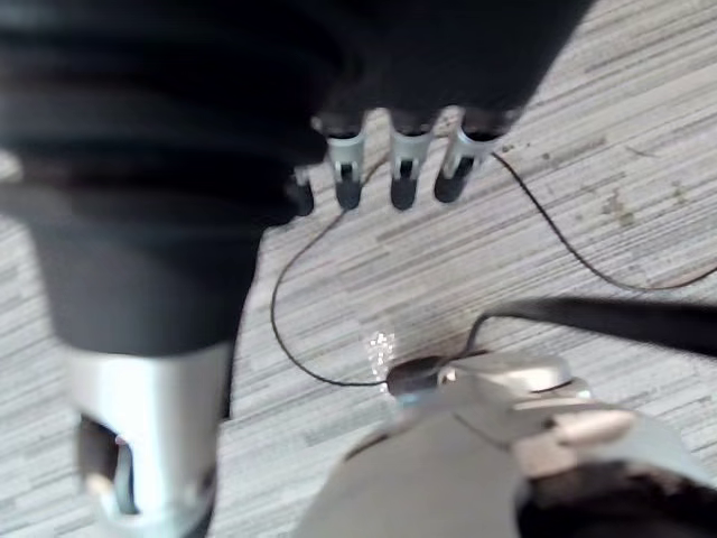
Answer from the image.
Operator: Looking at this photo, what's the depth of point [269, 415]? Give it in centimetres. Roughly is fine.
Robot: 61 centimetres
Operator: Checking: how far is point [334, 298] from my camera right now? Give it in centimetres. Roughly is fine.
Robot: 62 centimetres
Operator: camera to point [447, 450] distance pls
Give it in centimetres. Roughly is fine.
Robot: 18 centimetres
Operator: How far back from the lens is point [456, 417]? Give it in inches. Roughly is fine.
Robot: 9 inches
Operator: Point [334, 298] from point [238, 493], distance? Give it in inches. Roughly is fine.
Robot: 15 inches
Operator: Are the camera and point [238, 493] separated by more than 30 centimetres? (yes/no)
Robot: yes
